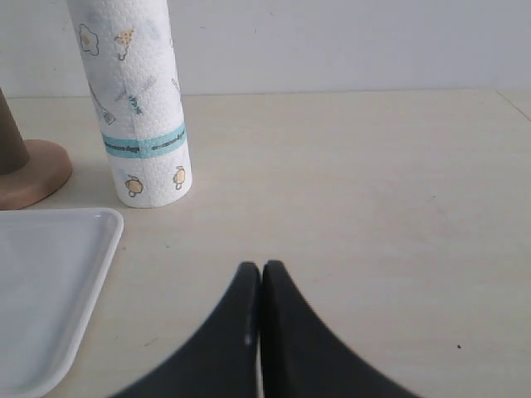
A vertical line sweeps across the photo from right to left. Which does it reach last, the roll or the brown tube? The brown tube.
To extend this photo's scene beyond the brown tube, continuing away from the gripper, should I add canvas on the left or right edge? Left.
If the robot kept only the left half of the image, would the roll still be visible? Yes.
